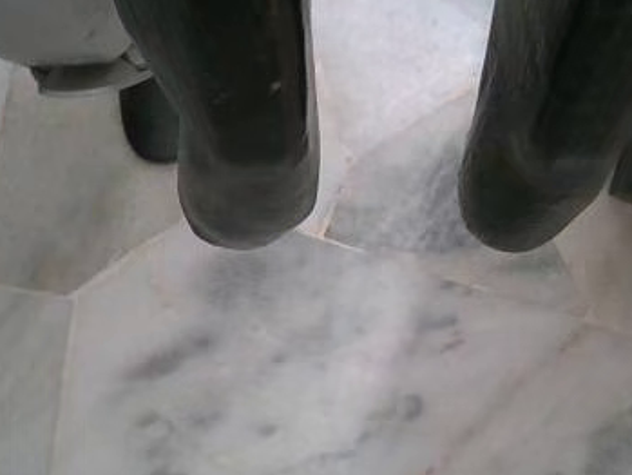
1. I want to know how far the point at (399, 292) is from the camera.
63.4 centimetres
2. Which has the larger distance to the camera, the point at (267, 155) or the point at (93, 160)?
The point at (93, 160)
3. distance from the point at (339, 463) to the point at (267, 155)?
58.8 centimetres
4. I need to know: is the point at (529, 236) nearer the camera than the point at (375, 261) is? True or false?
True
